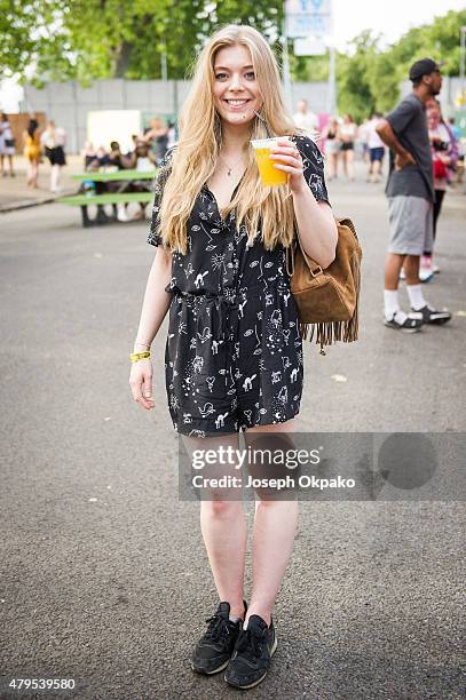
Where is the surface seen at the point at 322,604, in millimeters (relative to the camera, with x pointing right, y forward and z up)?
(322, 3248, -918)

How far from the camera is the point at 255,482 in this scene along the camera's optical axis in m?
2.85

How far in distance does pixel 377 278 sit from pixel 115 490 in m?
6.38

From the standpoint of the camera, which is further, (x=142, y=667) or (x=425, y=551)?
(x=425, y=551)

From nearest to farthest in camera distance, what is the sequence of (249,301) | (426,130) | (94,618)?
(249,301) < (94,618) < (426,130)

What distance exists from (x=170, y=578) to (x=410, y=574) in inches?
36.2

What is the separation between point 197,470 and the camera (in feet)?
9.48

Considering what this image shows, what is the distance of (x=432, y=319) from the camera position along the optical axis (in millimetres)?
7668

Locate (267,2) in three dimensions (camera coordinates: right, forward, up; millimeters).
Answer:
(1763, 46281, 17838)

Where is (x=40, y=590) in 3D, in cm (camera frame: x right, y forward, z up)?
(-72, 337, -90)

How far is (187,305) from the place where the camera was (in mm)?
2744

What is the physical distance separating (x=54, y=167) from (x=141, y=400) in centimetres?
2196

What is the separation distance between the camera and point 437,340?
723cm

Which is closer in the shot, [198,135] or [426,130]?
[198,135]

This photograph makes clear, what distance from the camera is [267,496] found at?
9.35ft

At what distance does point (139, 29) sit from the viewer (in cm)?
4341

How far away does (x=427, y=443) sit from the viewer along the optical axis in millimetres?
4902

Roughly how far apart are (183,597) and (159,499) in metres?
0.93

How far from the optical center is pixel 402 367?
6449mm

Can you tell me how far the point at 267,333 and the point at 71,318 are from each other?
5.88m

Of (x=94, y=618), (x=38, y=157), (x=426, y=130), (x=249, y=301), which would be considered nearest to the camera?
(x=249, y=301)

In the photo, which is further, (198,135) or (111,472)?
(111,472)

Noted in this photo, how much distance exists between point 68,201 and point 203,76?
1381 cm
